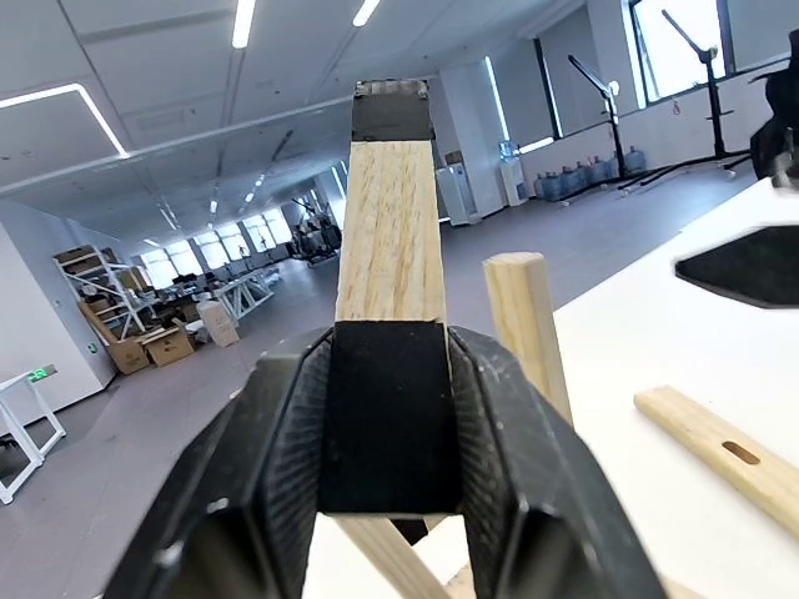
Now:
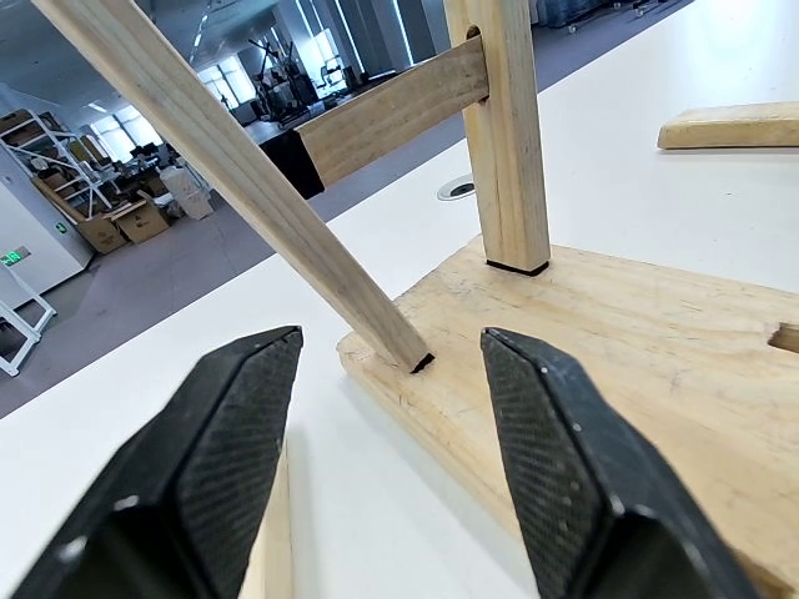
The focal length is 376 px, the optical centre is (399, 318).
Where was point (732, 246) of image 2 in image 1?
[741, 553]
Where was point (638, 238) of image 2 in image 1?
[663, 525]
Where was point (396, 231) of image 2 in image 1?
hidden
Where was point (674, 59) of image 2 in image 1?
[664, 304]
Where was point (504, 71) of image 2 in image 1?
hidden
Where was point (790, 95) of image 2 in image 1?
[771, 373]
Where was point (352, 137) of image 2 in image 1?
hidden
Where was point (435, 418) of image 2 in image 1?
out of view
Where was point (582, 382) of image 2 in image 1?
on the gripper
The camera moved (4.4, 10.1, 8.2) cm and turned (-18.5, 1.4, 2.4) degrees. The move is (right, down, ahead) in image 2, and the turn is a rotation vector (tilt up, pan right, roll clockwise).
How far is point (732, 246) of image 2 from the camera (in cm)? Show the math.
Same point in image 1: (741, 553)
Lens distortion: small
With the camera's turn undone = (741, 553) rotated by (18.5, -1.4, -2.4) degrees = (690, 394)
Parallax in y = 394 - 246 = 148 px
Pixels from centre = 394 - 318 = 76 px
Depth = (focal length * move down - pixels from centre * move ahead) / parallax = (376 * 10.1 - 76 * 8.2) / 148 = (3797.6 - 623.2) / 148 = 3174.4 / 148 = 21.4 cm
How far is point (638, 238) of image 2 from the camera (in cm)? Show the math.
Same point in image 1: (663, 525)
Lens distortion: small
With the camera's turn undone = (663, 525) rotated by (18.5, -1.4, -2.4) degrees = (628, 375)
Parallax in y = 375 - 238 = 137 px
Pixels from centre = 375 - 318 = 57 px
Depth = (focal length * move down - pixels from centre * move ahead) / parallax = (376 * 10.1 - 57 * 8.2) / 137 = (3797.6 - 467.4) / 137 = 3330.2 / 137 = 24.3 cm
